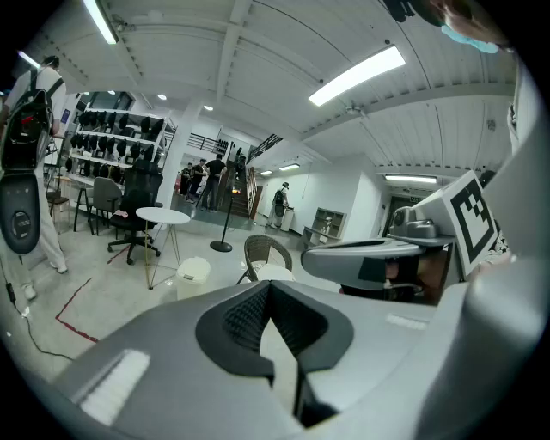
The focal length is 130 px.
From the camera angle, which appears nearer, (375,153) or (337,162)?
(375,153)

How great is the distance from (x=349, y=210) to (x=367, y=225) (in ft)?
3.778

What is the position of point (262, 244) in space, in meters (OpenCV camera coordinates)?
(-0.122, 0.249, 1.386)

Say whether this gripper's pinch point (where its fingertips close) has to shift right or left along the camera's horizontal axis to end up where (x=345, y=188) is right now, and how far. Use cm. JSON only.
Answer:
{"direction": "right", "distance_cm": 195.3}

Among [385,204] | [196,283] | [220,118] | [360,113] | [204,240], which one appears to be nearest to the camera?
[196,283]

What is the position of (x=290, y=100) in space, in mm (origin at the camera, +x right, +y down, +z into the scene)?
(316, -2351, 1983)

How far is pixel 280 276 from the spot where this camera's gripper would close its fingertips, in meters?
1.179

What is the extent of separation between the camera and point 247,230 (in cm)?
313.7

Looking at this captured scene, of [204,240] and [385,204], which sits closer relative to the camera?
[204,240]

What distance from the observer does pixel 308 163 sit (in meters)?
4.851

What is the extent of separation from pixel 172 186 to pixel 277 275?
2486mm

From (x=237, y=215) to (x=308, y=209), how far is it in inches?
109.27

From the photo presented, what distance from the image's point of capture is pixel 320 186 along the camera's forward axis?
4.105 metres

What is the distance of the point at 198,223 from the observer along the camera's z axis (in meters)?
2.514

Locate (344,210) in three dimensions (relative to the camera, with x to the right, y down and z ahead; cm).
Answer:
(185.3, -30.2, 317.4)

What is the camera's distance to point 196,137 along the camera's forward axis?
7521mm

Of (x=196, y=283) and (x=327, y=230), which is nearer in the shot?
(x=196, y=283)

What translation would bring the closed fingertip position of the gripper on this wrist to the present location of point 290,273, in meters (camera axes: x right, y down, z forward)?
(0.158, 0.483, 1.164)

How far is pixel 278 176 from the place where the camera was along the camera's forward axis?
6.809 metres

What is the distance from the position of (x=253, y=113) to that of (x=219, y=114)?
6.094 m

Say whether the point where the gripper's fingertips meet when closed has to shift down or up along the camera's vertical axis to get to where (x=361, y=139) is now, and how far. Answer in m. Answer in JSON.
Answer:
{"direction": "up", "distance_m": 1.955}

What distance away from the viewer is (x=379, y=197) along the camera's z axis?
142.74 inches

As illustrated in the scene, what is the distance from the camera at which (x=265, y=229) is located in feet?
12.931

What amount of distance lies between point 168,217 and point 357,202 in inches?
147.53

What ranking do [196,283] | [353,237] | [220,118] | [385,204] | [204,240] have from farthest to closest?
[220,118]
[385,204]
[353,237]
[204,240]
[196,283]

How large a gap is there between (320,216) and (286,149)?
2.667m

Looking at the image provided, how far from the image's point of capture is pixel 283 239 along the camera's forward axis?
3640 millimetres
